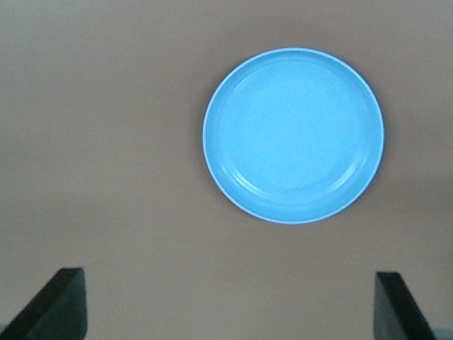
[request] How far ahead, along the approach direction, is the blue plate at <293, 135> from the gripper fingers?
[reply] Roughly 39.2 cm.
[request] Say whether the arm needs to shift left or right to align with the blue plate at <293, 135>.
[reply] Right.
